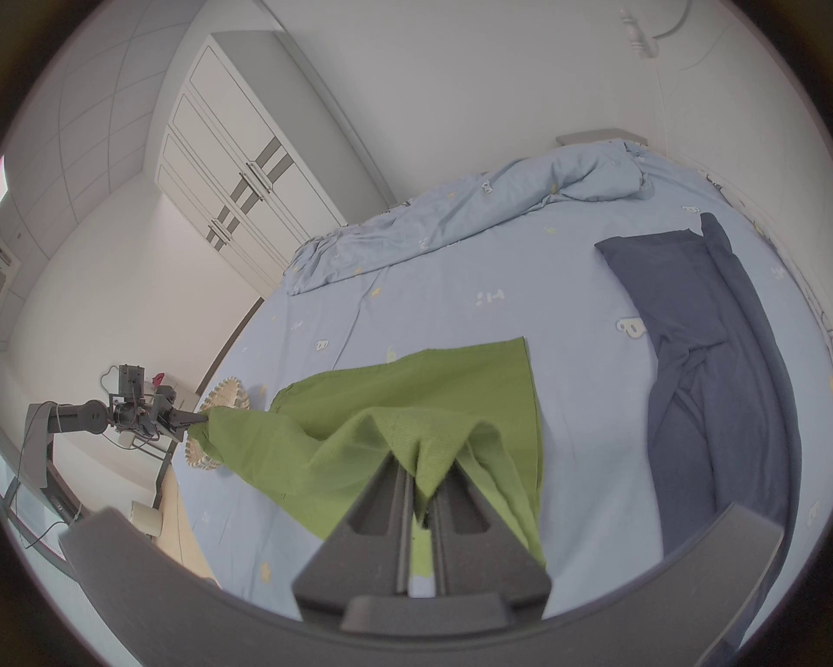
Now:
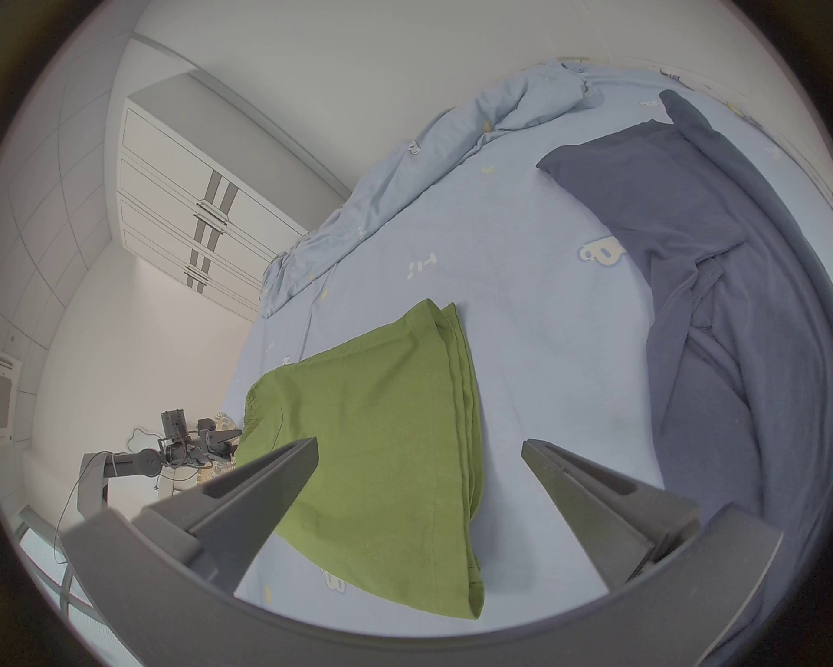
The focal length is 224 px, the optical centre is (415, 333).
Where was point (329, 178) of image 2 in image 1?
[377, 178]
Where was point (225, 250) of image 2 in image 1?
[258, 216]
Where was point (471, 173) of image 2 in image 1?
[535, 228]
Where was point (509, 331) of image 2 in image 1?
[564, 367]
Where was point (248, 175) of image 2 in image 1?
[304, 151]
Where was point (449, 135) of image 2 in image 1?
[521, 186]
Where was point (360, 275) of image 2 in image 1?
[421, 286]
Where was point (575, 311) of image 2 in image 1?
[609, 363]
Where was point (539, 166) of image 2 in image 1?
[596, 246]
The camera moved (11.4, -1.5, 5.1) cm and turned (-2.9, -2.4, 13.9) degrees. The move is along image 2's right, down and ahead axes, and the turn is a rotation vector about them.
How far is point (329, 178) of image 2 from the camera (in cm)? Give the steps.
Match in image 1: (377, 178)
Lens distortion: too large to triangulate
Estimated depth ≈ 128.9 cm
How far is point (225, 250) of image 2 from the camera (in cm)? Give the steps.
Match in image 1: (258, 216)
Lens distortion: too large to triangulate
Estimated depth ≈ 122.0 cm
